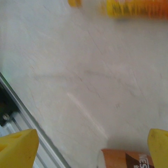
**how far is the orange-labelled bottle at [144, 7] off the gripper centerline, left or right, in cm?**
7.6cm right

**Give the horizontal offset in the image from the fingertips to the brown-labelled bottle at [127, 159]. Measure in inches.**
2.2in right

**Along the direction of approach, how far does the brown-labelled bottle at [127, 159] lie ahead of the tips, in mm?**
76mm

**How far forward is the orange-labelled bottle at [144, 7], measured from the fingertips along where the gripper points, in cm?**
15.9cm

